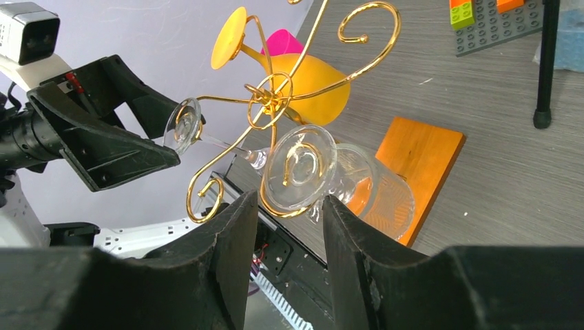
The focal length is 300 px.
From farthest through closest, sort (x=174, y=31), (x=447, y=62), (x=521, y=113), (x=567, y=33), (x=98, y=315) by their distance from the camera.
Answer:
(x=174, y=31) > (x=447, y=62) > (x=521, y=113) > (x=567, y=33) > (x=98, y=315)

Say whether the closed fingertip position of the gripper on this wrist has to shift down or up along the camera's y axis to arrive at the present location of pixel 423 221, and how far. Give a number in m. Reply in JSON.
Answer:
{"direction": "down", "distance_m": 0.069}

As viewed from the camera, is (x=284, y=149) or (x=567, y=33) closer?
(x=284, y=149)

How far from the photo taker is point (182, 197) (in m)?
0.876

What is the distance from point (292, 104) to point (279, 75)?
11.1 centimetres

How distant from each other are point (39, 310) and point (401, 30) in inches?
26.59

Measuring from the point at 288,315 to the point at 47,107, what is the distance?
50.6 centimetres

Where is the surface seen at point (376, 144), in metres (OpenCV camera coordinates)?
(0.153, -0.040, 0.553)

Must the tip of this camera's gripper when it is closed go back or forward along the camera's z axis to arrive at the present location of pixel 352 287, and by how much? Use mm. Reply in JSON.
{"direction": "back", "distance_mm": 76}

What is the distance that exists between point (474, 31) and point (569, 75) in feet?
0.504

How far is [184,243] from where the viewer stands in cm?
8.5

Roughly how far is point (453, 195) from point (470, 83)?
184 mm

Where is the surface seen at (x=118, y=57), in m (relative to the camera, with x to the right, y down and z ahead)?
(-0.194, -0.120, 0.325)

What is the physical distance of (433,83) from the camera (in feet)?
1.681

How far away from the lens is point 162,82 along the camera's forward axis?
0.729 m

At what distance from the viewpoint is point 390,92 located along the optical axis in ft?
1.854

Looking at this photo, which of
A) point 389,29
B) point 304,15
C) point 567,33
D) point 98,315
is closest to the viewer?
point 98,315

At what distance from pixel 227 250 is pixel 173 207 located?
859 mm

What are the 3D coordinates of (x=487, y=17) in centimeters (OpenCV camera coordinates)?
(31.1, -23.9, 47.3)

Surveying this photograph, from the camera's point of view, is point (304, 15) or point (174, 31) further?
point (304, 15)

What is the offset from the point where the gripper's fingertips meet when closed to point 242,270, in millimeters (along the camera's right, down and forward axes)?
(-16, 21, -41)

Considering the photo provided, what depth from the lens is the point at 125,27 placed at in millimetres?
644

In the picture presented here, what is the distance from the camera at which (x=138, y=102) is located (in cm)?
33.0

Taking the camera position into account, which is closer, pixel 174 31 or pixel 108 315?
pixel 108 315

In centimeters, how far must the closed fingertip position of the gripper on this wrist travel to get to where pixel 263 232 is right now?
53.3

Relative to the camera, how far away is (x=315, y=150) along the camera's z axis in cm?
17.7

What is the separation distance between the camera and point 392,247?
0.265 ft
